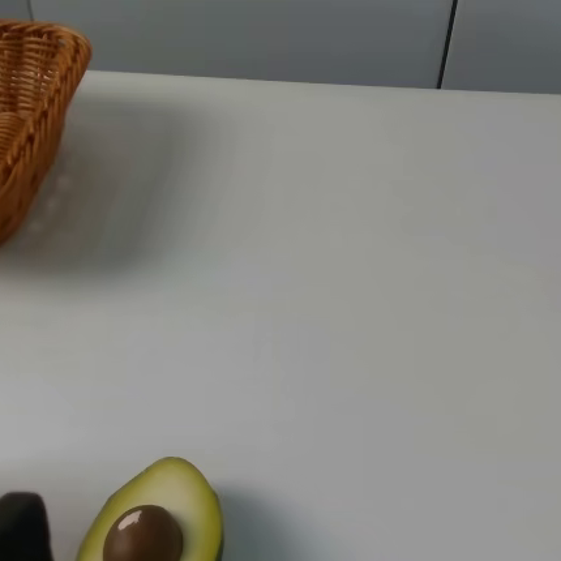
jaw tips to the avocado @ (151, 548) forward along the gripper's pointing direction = 17.4 cm.
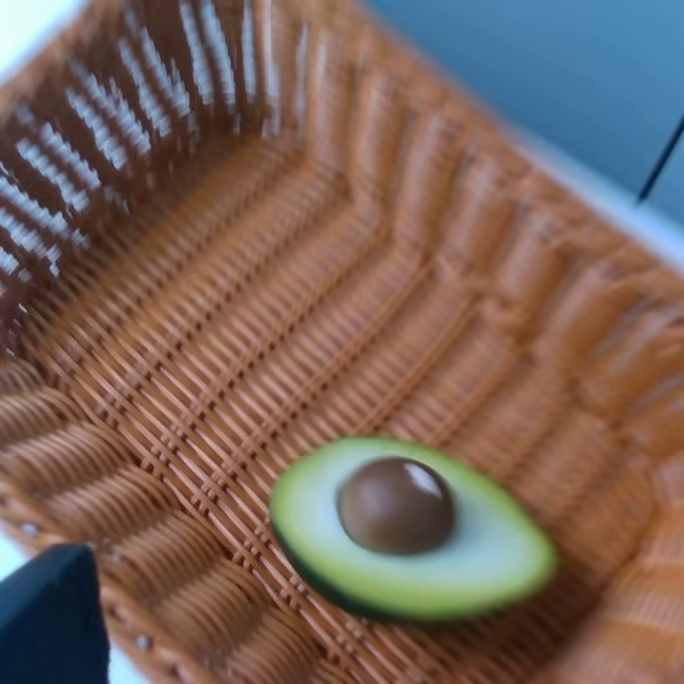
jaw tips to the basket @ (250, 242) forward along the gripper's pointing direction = 23.5 cm.
